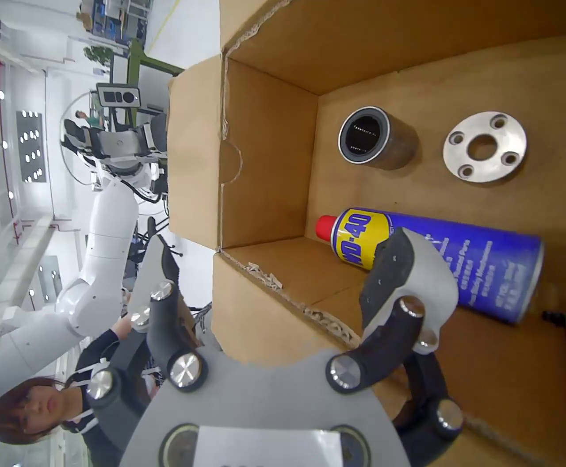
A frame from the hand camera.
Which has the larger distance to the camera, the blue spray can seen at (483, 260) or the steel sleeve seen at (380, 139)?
steel sleeve
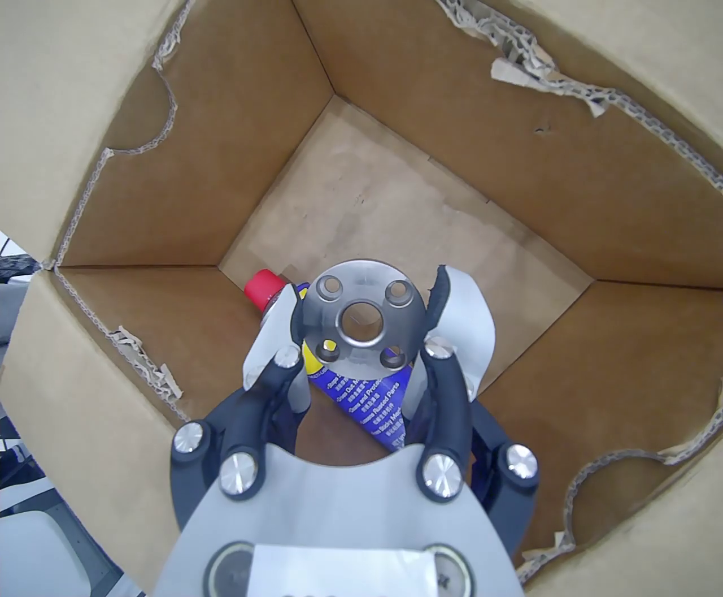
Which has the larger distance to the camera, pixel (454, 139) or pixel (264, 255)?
pixel (264, 255)
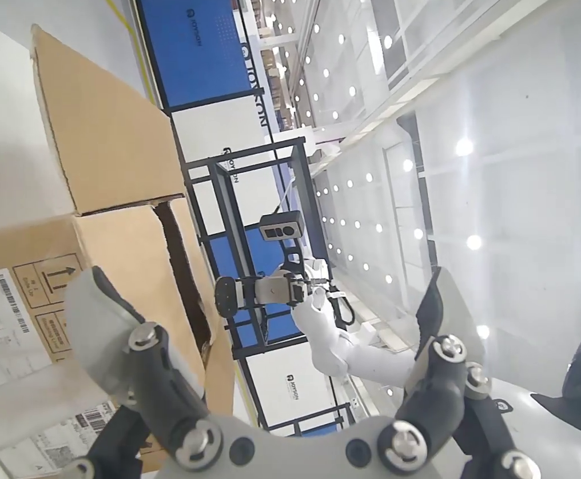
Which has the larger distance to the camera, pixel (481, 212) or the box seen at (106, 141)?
pixel (481, 212)
